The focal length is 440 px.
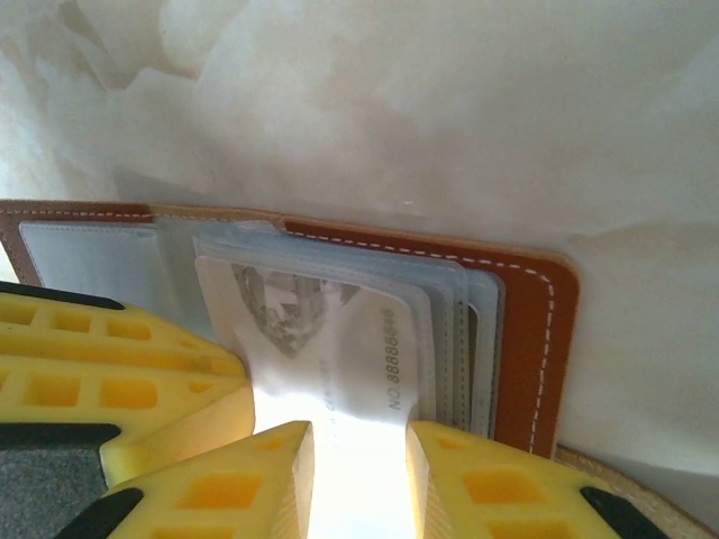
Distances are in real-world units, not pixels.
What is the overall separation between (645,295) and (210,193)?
0.303ft

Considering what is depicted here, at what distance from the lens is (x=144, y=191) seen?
0.396 ft

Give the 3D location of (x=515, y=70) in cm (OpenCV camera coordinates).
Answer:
(2.2, -2.9, 6.3)

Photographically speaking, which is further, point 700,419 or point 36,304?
point 36,304

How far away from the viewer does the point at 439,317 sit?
0.259ft

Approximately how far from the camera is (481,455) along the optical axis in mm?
73

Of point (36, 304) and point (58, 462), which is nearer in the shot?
point (58, 462)

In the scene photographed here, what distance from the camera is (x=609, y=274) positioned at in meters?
0.068

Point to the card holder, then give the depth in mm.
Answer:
(530, 338), 76 mm

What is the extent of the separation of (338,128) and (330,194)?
0.013 metres

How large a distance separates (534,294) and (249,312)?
59 mm

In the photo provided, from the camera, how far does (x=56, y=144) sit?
0.438ft

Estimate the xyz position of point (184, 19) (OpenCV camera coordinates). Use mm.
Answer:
(-35, -51, 88)

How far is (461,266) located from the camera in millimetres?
76

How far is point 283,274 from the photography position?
0.089 meters

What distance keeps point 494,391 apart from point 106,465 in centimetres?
6.6

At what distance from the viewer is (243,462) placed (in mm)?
71
